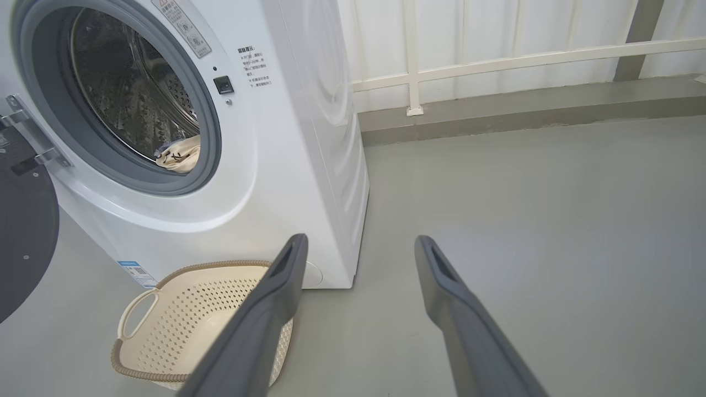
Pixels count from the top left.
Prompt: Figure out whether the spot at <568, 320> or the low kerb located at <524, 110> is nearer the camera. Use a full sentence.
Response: Between the low kerb located at <524, 110> and the spot at <568, 320>, the one more in the foreground is the spot at <568, 320>.

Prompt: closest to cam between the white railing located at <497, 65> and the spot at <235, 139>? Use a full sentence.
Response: Of the spot at <235, 139> and the white railing located at <497, 65>, the one nearer the lens is the spot at <235, 139>.

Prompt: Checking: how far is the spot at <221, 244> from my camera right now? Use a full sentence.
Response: The spot at <221, 244> has a depth from the camera of 0.550m.

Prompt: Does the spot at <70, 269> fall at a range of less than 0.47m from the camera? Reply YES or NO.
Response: NO

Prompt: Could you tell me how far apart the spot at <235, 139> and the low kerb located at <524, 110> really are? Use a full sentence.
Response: Taking depth into account, the spot at <235, 139> and the low kerb located at <524, 110> are 1.118m apart.

